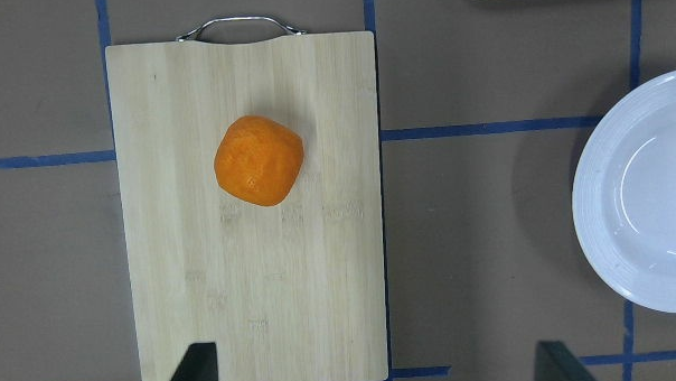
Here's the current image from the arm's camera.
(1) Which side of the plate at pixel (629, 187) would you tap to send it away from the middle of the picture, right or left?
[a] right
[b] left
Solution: b
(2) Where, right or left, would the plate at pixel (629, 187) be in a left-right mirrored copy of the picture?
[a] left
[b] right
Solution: a
